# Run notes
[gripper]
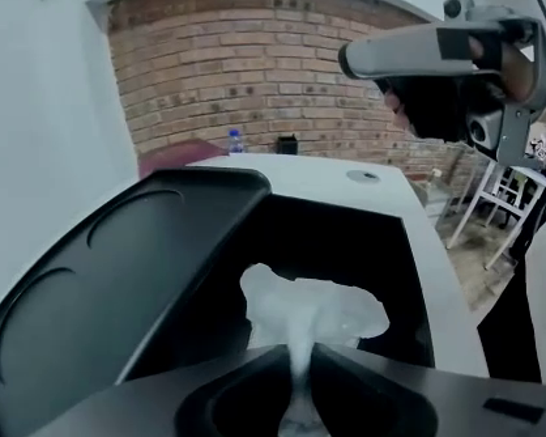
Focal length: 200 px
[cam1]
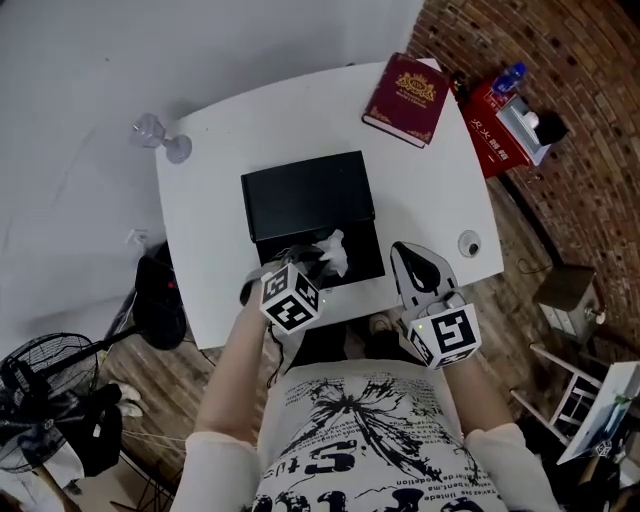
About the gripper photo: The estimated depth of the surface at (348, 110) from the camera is 1143mm.
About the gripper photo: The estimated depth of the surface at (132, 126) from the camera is 919mm.
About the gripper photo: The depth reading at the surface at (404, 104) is 144mm.
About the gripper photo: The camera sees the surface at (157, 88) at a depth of 863mm.
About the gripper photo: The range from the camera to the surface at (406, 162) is 1467mm.
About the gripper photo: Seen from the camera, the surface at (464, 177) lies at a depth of 1723mm.
